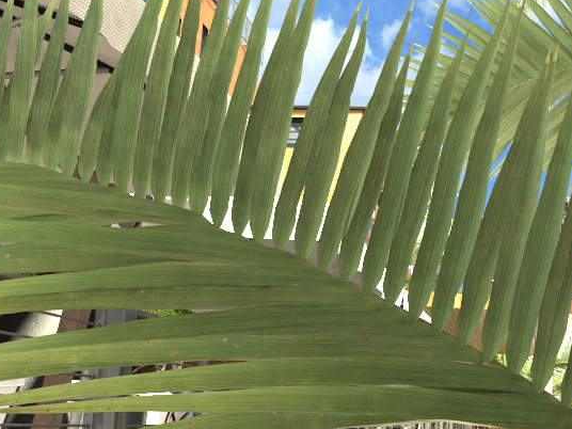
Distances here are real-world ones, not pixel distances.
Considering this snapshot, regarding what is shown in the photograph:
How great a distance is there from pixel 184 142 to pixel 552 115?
42.8 inches

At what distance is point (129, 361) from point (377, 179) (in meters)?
0.28

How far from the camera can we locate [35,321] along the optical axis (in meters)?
7.84

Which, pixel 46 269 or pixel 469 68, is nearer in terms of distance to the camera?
pixel 46 269

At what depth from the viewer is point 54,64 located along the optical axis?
0.84 meters

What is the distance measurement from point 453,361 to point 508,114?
129 cm

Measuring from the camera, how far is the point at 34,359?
15.5 inches

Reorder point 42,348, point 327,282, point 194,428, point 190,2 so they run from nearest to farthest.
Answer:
point 194,428
point 42,348
point 327,282
point 190,2

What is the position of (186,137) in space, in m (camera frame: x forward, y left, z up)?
(0.70, 0.07, 0.06)

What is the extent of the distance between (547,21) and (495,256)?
123 centimetres

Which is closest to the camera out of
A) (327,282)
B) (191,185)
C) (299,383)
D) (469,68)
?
(299,383)

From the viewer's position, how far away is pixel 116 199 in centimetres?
61

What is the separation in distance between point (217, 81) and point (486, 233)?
0.82ft

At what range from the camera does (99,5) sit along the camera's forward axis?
0.87 m

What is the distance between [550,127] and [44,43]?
2836 millimetres

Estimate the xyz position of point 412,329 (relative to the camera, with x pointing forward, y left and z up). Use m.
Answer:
(0.53, -0.07, -0.06)

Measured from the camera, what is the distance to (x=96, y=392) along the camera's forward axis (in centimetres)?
36

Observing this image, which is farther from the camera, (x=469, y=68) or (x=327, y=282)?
(x=469, y=68)

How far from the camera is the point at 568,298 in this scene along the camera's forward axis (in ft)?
1.85

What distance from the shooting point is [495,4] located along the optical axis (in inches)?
71.1

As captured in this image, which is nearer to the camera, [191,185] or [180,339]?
[180,339]

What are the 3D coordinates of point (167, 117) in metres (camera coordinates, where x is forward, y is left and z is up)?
(0.73, 0.09, 0.07)

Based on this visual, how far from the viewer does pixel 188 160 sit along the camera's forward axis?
70 cm
